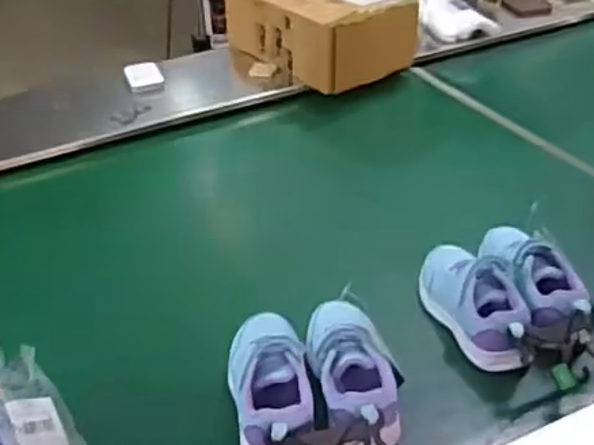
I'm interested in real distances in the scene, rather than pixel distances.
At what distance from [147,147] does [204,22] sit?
0.764m

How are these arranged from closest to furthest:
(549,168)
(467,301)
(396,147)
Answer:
1. (467,301)
2. (549,168)
3. (396,147)

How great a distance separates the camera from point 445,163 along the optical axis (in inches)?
46.90

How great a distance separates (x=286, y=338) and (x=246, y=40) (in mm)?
783

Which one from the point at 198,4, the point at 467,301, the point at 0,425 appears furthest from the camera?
the point at 198,4

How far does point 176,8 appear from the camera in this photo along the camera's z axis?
1902mm

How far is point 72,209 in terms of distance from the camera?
116.0 centimetres

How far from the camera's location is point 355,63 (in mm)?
1248

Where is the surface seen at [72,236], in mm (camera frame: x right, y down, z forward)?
(-341, 22, 1158)

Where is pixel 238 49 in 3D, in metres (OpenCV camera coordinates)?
(-0.108, -0.315, 1.400)

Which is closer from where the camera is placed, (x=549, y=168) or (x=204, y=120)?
(x=549, y=168)

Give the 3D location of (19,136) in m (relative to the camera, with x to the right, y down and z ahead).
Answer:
(-0.421, -0.131, 1.157)

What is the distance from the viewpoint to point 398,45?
1.298 metres

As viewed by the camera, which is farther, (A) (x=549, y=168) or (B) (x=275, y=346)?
(A) (x=549, y=168)

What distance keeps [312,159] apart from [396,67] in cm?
23.3

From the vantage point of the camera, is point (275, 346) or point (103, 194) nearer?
point (275, 346)

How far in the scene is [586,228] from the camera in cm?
107.8

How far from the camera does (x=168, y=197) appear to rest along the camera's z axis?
3.970 ft

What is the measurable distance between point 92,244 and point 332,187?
383mm

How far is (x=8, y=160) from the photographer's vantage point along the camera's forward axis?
1.126 metres

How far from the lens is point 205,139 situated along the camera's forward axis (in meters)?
1.245

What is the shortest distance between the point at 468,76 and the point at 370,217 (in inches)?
19.74
